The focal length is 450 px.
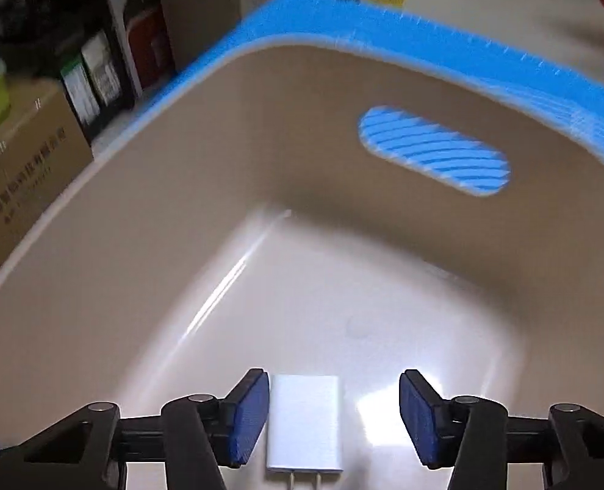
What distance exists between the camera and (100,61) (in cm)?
91.9

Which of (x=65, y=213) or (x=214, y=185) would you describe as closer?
(x=65, y=213)

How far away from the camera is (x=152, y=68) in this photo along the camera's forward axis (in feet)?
3.459

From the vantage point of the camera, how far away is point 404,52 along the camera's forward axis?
399 mm

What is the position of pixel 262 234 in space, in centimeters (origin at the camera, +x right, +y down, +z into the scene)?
(-2.5, -0.7, 28.1)

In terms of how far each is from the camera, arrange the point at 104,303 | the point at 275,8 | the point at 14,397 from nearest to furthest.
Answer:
the point at 14,397
the point at 104,303
the point at 275,8

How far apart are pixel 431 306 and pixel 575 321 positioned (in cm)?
9.3

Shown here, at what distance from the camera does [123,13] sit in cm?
88.3

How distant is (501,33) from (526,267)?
135.1 centimetres

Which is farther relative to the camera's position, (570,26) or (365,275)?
(570,26)

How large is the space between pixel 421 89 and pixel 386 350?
0.451 ft

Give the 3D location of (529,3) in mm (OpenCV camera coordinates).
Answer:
(846, -952, 1411)

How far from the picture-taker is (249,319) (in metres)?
0.252

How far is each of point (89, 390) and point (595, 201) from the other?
0.823ft

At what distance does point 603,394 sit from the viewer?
0.118 meters

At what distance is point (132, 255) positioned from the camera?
0.199 m

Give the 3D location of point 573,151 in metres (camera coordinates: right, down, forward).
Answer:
(0.119, -0.043, 0.172)

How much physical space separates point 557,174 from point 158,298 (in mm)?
206

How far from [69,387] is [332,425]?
12.3cm

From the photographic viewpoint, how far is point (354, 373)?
0.766ft

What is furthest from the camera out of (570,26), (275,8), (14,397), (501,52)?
(570,26)

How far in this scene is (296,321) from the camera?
0.823 feet
